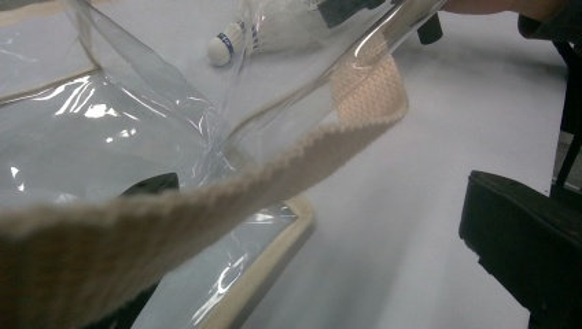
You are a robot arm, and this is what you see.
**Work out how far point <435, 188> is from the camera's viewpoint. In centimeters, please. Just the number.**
20.5

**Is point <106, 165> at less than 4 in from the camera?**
nope

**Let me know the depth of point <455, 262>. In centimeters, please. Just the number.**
16.8

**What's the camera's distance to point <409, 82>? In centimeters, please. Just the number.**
29.5

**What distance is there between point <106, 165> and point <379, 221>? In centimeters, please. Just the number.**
17.9

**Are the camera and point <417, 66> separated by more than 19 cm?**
yep

